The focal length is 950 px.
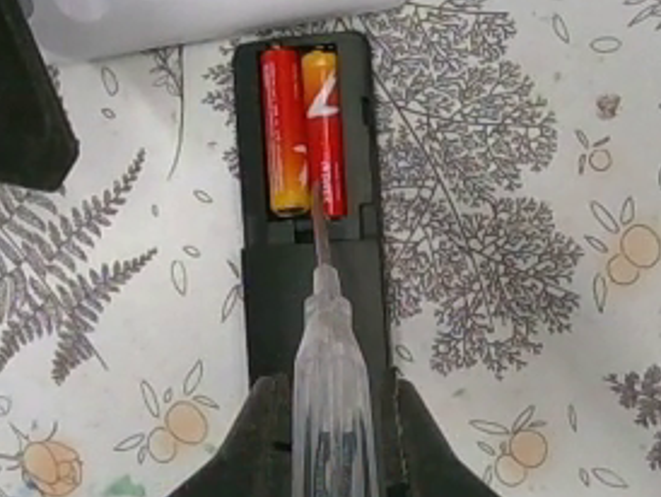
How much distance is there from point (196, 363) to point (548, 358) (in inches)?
3.81

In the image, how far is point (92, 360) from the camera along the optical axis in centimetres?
27.3

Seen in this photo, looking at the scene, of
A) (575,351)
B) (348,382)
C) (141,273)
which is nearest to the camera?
(348,382)

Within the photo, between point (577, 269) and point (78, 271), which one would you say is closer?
point (577, 269)

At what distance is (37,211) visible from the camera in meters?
0.278

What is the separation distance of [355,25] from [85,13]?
0.072m

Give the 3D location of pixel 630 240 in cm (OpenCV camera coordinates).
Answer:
(7.7, -0.2, 24.1)

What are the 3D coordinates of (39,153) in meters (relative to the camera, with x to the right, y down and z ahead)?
(-0.061, -0.020, 0.202)

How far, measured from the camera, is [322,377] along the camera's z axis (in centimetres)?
15.4

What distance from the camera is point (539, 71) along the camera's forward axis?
0.247 m

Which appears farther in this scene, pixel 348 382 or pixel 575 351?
pixel 575 351

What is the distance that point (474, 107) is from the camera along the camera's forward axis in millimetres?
250

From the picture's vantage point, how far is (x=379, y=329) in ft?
0.801

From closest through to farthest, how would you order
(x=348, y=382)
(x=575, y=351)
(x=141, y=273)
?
1. (x=348, y=382)
2. (x=575, y=351)
3. (x=141, y=273)

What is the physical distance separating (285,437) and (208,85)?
167 mm

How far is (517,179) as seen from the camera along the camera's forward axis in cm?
24.8

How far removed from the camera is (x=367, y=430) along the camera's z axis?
14.3cm

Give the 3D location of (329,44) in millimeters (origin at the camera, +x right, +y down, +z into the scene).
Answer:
(0, -53, 248)

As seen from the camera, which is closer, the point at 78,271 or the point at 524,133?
the point at 524,133

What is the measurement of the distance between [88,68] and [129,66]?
0.013 metres

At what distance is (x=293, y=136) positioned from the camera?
24.6 cm

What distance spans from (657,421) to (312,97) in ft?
0.399

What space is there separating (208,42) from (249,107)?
0.029 m
